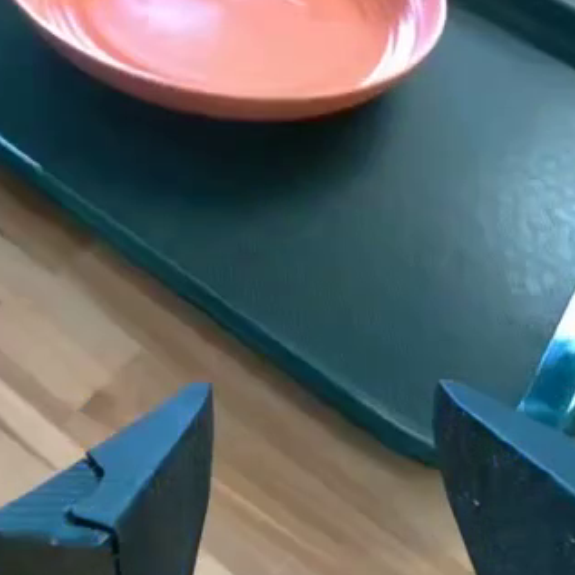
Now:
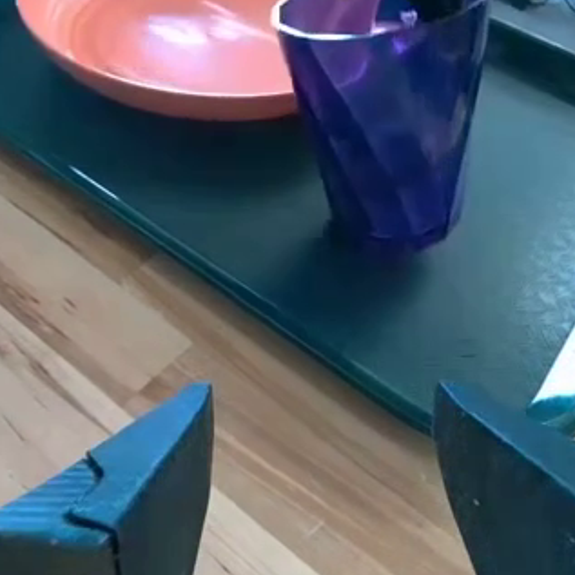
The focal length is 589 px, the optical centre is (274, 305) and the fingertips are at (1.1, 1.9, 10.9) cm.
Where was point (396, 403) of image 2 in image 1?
[370, 414]
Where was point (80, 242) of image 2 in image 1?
[5, 221]
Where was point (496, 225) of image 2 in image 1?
[476, 202]
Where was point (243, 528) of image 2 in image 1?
out of view
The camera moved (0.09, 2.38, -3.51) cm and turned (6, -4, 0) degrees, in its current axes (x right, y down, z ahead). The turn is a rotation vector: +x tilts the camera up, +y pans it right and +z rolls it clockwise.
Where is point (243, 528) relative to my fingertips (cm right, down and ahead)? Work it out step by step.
In image 1: out of view, so can't triangulate
Depth ≈ 22.0 cm
Right of the camera = (x − centre x) × depth ÷ focal length = (243 − 274) × 22.0 ÷ 589 = -1.2 cm
Down from the camera = (y − centre y) × depth ÷ focal length = (528 − 305) × 22.0 ÷ 589 = 8.3 cm
Offset = (right, down, depth) − fingertips = (-1.2, 8.3, 22.0) − (1.1, 1.9, 10.9) = (-2.3, 6.4, 11.1) cm
Would the fingertips close on that exact spot? no
